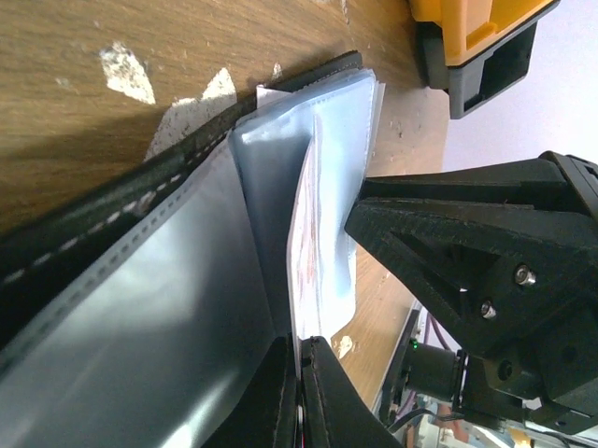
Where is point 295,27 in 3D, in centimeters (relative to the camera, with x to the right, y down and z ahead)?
(-0.1, -5.6, 10.1)

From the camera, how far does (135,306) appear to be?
61 millimetres

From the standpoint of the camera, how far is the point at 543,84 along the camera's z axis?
58.6cm

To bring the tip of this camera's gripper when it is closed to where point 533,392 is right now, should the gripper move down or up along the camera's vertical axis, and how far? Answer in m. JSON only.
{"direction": "down", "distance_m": 0.025}

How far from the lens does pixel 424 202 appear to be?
0.133 meters

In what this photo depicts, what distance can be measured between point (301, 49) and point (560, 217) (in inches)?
3.91

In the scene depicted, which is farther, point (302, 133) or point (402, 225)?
point (402, 225)

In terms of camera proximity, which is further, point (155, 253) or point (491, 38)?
point (491, 38)

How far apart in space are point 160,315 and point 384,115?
178 millimetres

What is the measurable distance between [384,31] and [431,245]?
108 millimetres

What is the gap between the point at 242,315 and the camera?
0.092 metres

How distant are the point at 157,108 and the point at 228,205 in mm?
25

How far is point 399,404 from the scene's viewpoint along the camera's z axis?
1.430ft

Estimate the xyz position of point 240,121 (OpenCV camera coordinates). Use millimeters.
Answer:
(-13, -24, 83)

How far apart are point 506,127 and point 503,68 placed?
35.9 centimetres

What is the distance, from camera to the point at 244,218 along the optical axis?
0.281ft

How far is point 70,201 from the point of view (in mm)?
52

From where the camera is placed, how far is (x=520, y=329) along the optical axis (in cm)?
12.8

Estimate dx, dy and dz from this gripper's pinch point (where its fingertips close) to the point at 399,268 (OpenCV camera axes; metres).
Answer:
(0.039, -0.018, 0.049)

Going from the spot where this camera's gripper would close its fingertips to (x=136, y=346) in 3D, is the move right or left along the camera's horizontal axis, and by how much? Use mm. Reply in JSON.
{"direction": "left", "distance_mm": 28}

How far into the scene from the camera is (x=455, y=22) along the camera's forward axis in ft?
0.593

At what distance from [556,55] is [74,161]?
72.9 cm

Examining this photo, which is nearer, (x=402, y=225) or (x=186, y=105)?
(x=186, y=105)

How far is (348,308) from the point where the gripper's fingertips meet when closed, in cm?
7.1

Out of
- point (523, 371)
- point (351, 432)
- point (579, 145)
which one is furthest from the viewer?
point (579, 145)

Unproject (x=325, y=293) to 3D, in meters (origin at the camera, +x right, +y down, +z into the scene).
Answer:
(0.010, 0.024, 0.136)

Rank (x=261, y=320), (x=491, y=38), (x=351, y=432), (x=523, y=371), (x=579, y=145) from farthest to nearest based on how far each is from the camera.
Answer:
(x=579, y=145) → (x=491, y=38) → (x=523, y=371) → (x=261, y=320) → (x=351, y=432)
